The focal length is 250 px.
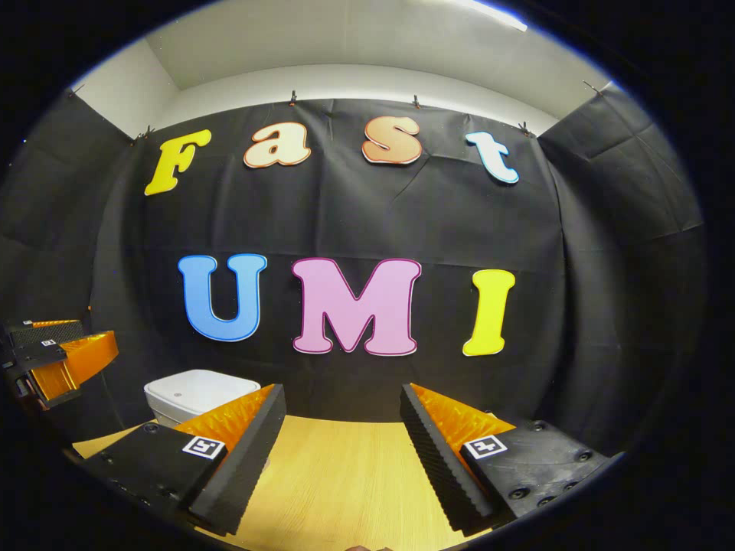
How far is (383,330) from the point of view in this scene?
743 mm

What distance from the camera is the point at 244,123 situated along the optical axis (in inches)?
29.90

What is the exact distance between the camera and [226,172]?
737 millimetres

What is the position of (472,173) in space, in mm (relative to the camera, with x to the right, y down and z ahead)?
(408, -436, 790)

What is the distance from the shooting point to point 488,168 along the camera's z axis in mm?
793

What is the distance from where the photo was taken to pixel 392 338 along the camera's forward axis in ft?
2.432

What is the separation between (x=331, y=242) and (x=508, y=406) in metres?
0.997

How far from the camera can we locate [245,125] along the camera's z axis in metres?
0.759

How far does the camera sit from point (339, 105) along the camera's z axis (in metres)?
0.810

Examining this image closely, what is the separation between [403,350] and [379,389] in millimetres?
173

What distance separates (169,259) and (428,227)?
97.5 centimetres

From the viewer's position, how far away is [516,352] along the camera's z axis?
0.737 metres

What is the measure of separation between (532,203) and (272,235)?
1.009m

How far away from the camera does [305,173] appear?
2.527 feet

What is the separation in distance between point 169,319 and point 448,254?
3.512ft

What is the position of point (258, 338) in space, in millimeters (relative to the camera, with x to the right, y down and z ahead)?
(-365, 244, 740)

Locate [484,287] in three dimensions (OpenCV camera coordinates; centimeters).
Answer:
(39.4, 4.2, 75.1)

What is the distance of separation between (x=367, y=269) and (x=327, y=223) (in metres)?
0.215
